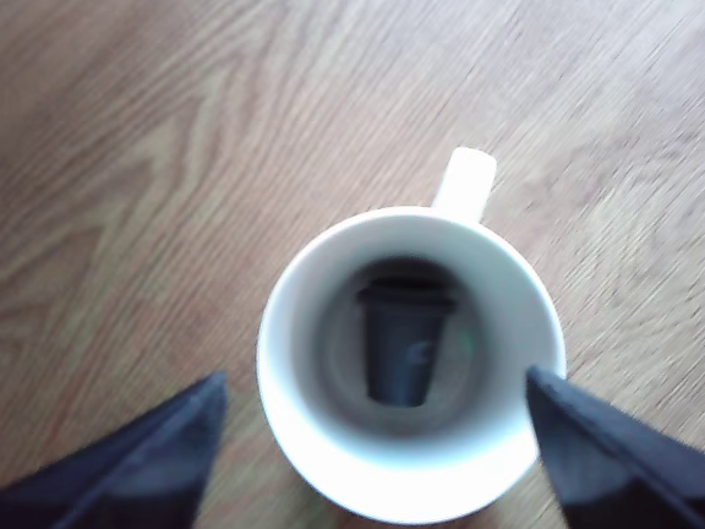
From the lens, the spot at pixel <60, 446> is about 9.0 inches away.
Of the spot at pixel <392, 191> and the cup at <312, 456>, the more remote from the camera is the spot at pixel <392, 191>.
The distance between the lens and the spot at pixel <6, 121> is 9.8 inches.
